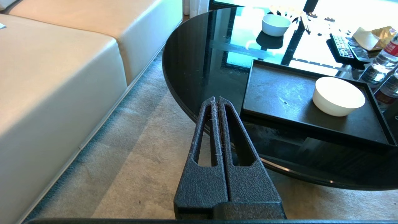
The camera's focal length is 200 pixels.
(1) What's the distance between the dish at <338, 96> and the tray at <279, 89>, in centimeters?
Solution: 14.6 cm.
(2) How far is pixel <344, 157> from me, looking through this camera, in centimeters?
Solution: 44.6 cm.
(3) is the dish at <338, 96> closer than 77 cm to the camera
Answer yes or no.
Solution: Yes.
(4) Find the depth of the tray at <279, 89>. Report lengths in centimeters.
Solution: 58.3 cm.
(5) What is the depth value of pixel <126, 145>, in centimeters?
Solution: 95.0 cm.
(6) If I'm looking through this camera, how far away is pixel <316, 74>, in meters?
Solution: 0.638 m.
